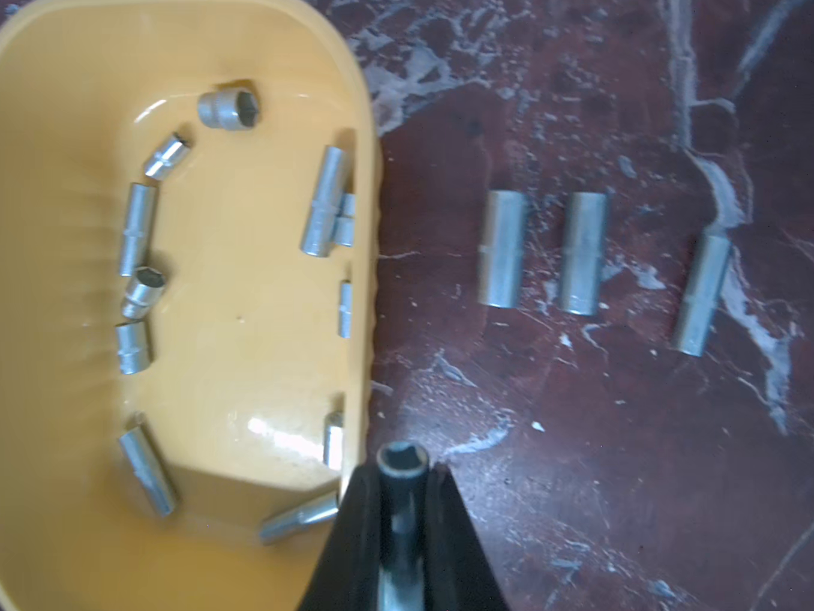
Going left to right through the image, is the thin socket seen at (501,240) the first of the thin socket seen at (501,240) and the short socket seen at (146,283) you would count? Answer: no
In standard pixel coordinates, does the short socket seen at (146,283) have a smaller x-coordinate than the slim silver steel socket seen at (582,268)? Answer: yes
Which side of the image centre is crowded by the slim silver steel socket seen at (582,268), left or right? Answer: right
